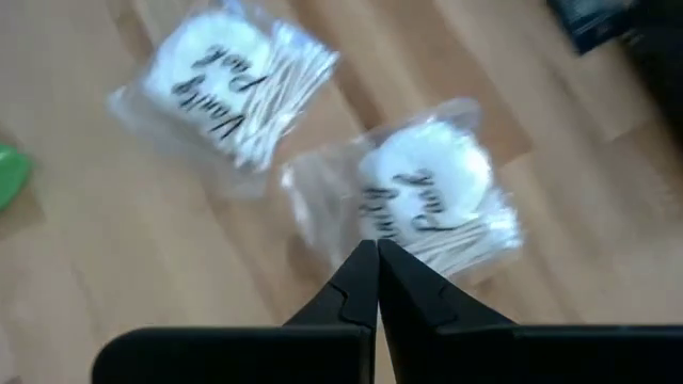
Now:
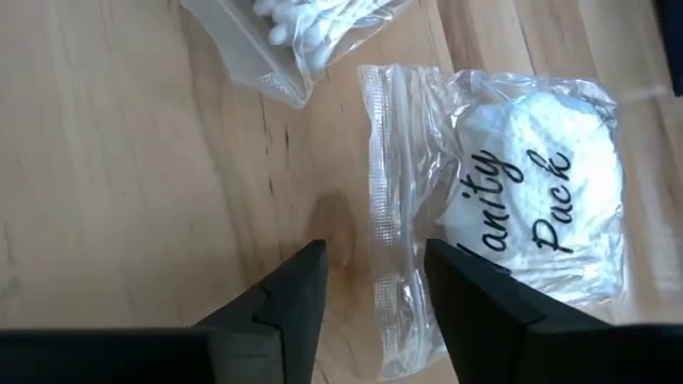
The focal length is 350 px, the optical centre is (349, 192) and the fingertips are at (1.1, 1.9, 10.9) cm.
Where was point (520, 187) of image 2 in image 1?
[395, 200]
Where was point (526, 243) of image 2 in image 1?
[414, 233]
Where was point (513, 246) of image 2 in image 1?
[406, 238]
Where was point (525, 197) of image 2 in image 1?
[401, 206]
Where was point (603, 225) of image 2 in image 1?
[480, 202]
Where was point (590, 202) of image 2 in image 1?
[460, 192]
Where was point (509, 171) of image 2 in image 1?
[382, 194]
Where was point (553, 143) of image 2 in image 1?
[415, 163]
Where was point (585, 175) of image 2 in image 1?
[448, 176]
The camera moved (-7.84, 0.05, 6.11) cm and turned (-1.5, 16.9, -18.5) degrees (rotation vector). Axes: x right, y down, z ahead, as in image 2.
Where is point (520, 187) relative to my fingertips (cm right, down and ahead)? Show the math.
Same point in image 1: (395, 200)
Lens distortion: small
Corrected for the turn = (395, 200) rotated by (1.5, -16.9, 18.5) degrees = (289, 189)
Parallax in x = 289 - 520 = -231 px
Pixels from centre = 289 - 349 = -60 px
Depth = (focal length · move right - pixels from centre · move ahead) / parallax = (350 · (-7.84) - (-60) · 6.11) / (-231) = (-2744 - (-366.6)) / (-231) = -2377.4 / (-231) = 10.3 cm
Right of the camera = (x - centre x) · depth / focal length = (520 - 349) · 10.3 / 350 = 5.0 cm
Down from the camera = (y - centre y) · depth / focal length = (187 - 192) · 10.3 / 350 = -0.1 cm
Offset = (right, down, depth) - fingertips = (5.0, -0.1, 10.3) - (1.1, 1.9, 10.9) = (3.9, -2.0, -0.6) cm
If I closed now, would that point be between the fingertips? no
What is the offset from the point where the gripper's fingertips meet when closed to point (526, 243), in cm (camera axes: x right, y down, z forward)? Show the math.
Same point in image 1: (414, 233)
Lens distortion: small
Corrected for the turn = (414, 233) rotated by (1.5, -16.9, 18.5) degrees = (297, 225)
Parallax in x = 297 - 526 = -229 px
Pixels from centre = 297 - 349 = -52 px
Depth = (focal length · move right - pixels from centre · move ahead) / parallax = (350 · (-7.84) - (-52) · 6.11) / (-229) = (-2744 - (-317.72)) / (-229) = -2426.28 / (-229) = 10.6 cm
Right of the camera = (x - centre x) · depth / focal length = (526 - 349) · 10.6 / 350 = 5.4 cm
Down from the camera = (y - centre y) · depth / focal length = (243 - 192) · 10.6 / 350 = 1.5 cm
Offset = (right, down, depth) - fingertips = (5.4, 1.5, 10.6) - (1.1, 1.9, 10.9) = (4.3, -0.4, -0.3) cm
If I closed now, would that point be between the fingertips? maybe
